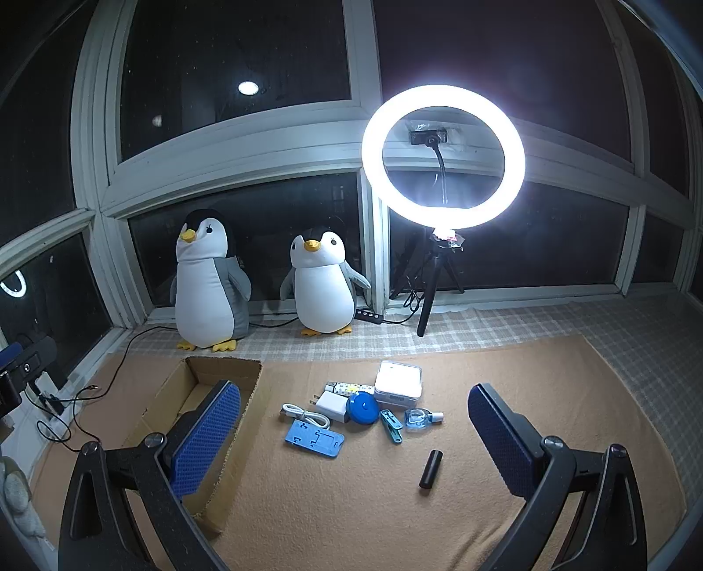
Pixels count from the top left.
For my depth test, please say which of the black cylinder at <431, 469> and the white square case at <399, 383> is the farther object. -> the white square case
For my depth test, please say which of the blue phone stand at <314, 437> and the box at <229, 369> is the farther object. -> the box
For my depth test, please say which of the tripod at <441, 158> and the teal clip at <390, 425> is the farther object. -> the tripod
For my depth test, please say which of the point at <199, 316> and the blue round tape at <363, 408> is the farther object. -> the point at <199, 316>
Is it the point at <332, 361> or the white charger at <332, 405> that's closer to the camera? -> the white charger at <332, 405>
